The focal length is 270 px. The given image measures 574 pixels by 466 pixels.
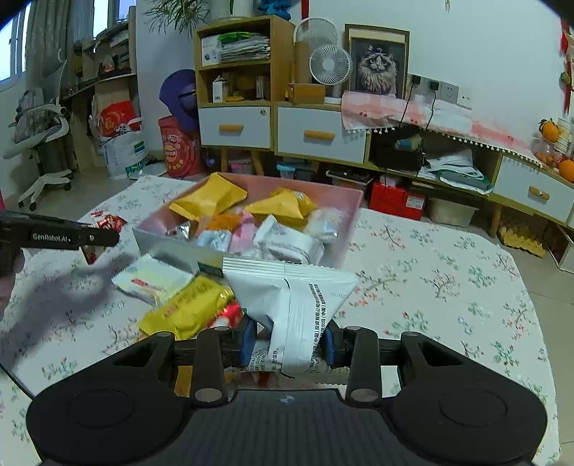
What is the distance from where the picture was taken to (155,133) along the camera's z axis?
59.60 inches

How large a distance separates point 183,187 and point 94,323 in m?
0.338

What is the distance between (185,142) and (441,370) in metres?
1.492

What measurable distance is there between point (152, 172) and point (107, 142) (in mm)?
382

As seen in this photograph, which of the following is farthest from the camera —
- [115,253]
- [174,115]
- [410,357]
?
[174,115]

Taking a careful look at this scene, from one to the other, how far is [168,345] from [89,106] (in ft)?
6.854

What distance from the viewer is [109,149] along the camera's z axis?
1.317 metres

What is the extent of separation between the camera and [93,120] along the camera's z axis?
1.282m

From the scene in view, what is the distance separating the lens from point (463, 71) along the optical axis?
0.785 m

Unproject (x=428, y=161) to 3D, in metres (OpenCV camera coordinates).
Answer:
(0.546, -0.362, 0.897)

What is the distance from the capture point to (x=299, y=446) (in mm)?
41

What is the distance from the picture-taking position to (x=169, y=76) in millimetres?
1023

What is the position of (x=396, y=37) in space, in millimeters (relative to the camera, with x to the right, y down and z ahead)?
(466, -936, 795)

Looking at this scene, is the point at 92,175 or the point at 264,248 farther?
the point at 92,175

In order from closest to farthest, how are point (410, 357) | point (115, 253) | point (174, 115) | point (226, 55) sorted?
point (410, 357)
point (115, 253)
point (226, 55)
point (174, 115)

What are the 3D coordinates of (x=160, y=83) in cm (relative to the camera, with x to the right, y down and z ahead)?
(-82.6, -110.1, 132.0)

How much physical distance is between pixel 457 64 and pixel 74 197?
7.524 ft

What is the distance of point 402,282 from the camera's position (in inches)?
11.30

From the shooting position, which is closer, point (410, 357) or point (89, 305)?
point (410, 357)

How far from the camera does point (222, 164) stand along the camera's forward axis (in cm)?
124.6

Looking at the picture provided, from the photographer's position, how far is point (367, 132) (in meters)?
0.899

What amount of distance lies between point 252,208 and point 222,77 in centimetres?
105.8

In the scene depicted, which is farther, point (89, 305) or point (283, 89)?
point (283, 89)
